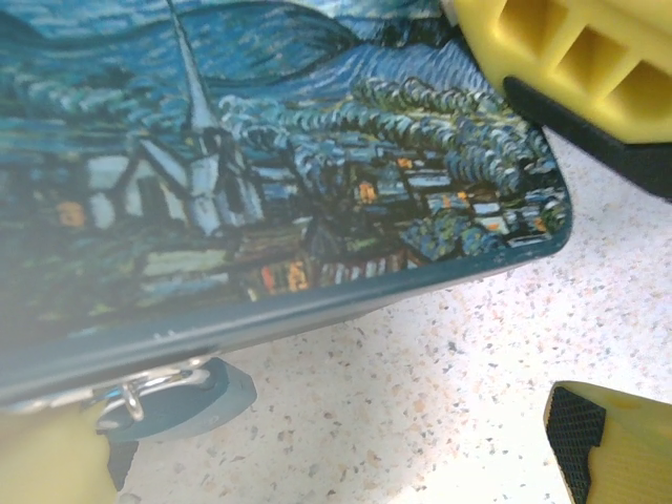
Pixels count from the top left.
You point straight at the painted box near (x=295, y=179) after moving 0.01 metres to the left and 0.06 metres up.
